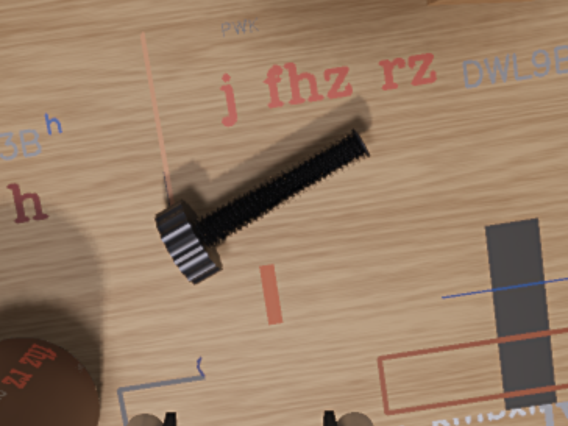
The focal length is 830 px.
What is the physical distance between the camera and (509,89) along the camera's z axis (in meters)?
0.398

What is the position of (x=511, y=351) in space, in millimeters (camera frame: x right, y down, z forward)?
(115, 70, 420)

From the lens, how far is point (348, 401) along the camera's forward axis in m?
0.422

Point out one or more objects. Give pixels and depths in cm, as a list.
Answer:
- bolt (203, 233): 38.1 cm

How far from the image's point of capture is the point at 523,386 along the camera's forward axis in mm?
423

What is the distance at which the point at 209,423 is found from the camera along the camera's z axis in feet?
1.386

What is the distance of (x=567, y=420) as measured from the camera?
427mm

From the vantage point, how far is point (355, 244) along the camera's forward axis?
0.409 meters

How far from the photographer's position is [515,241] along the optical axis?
0.411 m

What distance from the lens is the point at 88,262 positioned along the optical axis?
1.336 feet
